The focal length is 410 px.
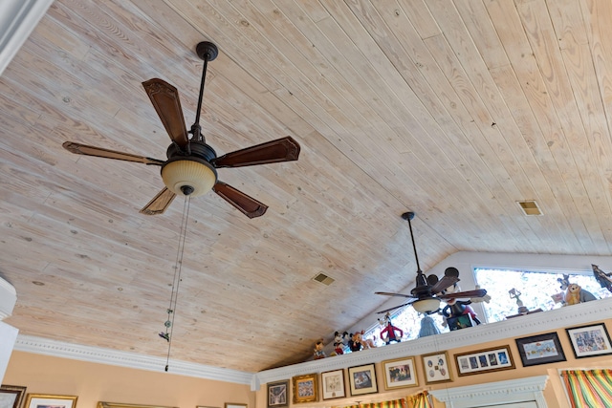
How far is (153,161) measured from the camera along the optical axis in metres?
2.02

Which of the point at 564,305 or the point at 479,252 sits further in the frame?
the point at 479,252

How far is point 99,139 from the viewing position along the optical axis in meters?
2.87

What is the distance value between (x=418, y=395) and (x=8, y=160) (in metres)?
4.50

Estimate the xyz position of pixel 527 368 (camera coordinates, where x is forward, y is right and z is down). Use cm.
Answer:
(409, 222, 165)

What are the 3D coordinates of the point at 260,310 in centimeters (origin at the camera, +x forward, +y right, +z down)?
(496, -55, 129)

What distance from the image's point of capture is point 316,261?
450 cm

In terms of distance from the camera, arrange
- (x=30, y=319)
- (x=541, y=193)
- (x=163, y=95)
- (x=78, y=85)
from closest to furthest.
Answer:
(x=163, y=95) → (x=78, y=85) → (x=541, y=193) → (x=30, y=319)

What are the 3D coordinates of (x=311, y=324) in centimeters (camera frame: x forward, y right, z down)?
(557, 7, 164)

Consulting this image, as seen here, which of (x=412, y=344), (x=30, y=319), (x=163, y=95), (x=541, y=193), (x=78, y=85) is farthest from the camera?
(x=412, y=344)

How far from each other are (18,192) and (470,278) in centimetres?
472

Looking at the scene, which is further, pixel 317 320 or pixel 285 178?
pixel 317 320

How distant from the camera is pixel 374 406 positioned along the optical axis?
16.2 ft

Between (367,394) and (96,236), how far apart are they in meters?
3.57

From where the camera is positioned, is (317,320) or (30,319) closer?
(30,319)

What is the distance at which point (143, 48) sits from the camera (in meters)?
2.39

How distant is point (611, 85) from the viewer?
202 cm

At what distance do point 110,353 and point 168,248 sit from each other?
6.23 feet

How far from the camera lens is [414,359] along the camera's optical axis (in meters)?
4.79

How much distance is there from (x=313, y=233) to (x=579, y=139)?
2400 mm

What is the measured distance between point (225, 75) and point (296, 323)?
3743 millimetres

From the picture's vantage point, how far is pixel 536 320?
4.18 m

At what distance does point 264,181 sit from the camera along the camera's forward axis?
346cm
